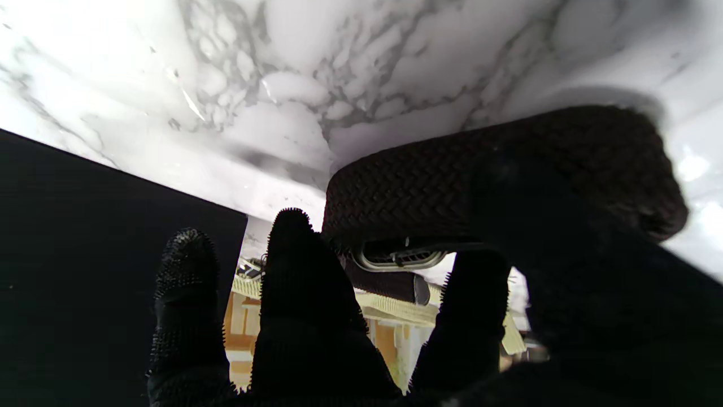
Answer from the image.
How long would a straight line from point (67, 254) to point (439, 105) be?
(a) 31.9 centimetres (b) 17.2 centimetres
b
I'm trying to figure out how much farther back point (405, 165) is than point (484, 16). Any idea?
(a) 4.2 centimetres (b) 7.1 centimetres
a
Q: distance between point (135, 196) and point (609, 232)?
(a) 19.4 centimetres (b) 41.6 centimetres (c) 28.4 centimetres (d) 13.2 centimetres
a
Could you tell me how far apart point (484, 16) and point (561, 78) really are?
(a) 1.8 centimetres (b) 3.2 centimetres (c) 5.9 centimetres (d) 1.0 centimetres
b
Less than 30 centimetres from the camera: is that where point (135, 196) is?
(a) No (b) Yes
b
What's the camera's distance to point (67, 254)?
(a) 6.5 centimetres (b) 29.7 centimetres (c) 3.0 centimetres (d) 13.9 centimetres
d
